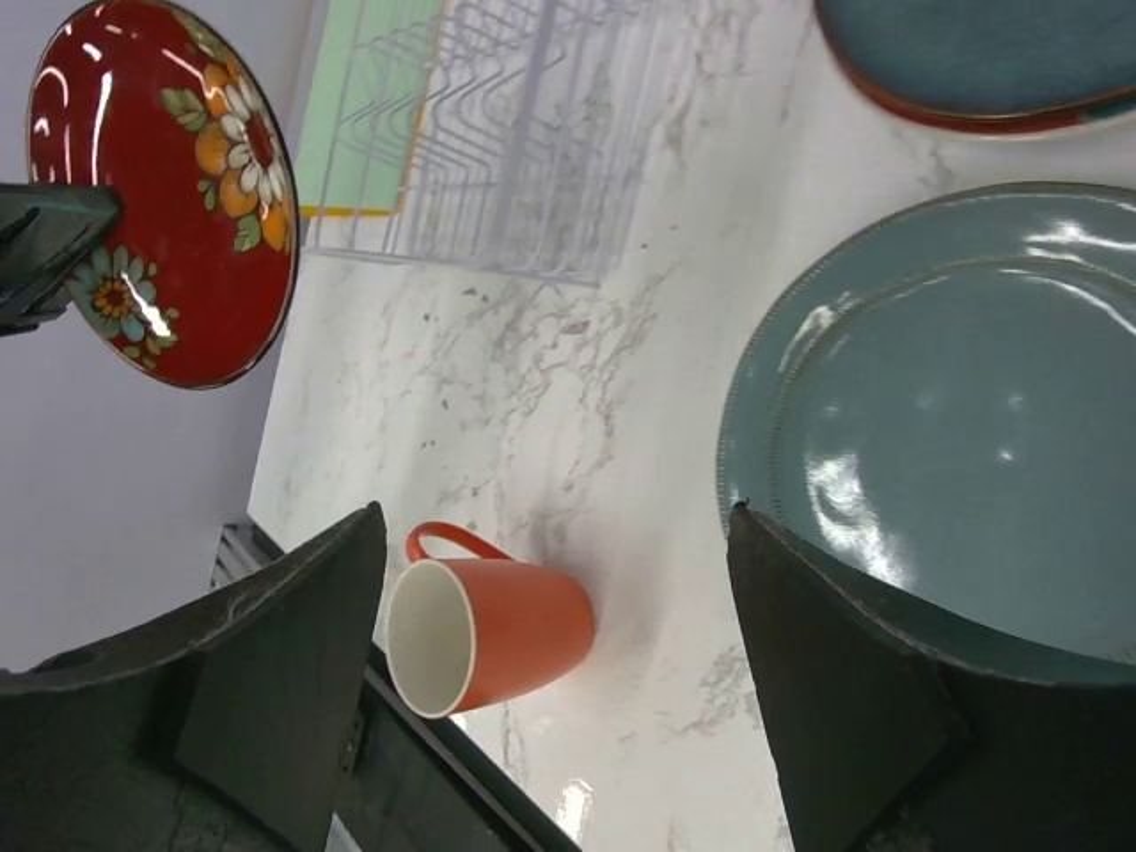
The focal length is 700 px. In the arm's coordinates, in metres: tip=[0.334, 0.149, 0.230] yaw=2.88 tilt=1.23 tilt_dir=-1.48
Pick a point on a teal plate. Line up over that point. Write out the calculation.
Teal plate: at (929, 418)
Spot straight below the gripper: (900, 549)
Offset right in the picture ≈ 0.019 m
Offset up in the picture ≈ 0.054 m
Picture right, in the arm's axes = (cos(yaw), sin(yaw)) = (cos(2.88), sin(2.88)) = (-0.966, 0.259)
Picture up, in the arm's axes = (-sin(yaw), cos(yaw)) = (-0.259, -0.966)
Move = offset right × picture right + offset up × picture up = 0.019 × (-0.966, 0.259) + 0.054 × (-0.259, -0.966) = (-0.032, -0.047) m
New position = tip + move = (0.334, 0.149) + (-0.032, -0.047) = (0.302, 0.102) m
Length of the move = √((-0.032)² + (-0.047)²) = 0.057 m
Lined up before the move (within 0.02 m)? 0.057 ≥ 0.02, so no
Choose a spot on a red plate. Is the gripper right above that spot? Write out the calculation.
Red plate: at (148, 107)
Spot straight below the gripper: (900, 549)
Offset right in the picture ≈ -0.201 m
Offset up in the picture ≈ 0.187 m
Picture right, in the arm's axes = (cos(yaw), sin(yaw)) = (cos(2.88), sin(2.88)) = (-0.966, 0.259)
Picture up, in the arm's axes = (-sin(yaw), cos(yaw)) = (-0.259, -0.966)
Move = offset right × picture right + offset up × picture up = -0.201 × (-0.966, 0.259) + 0.187 × (-0.259, -0.966) = (0.146, -0.233) m
New position = tip + move = (0.334, 0.149) + (0.146, -0.233) = (0.480, -0.084) m
Length of the move = √(0.146² + (-0.233)²) = 0.275 m
Lined up (within 0.02 m)? 0.275 ≥ 0.02, so no
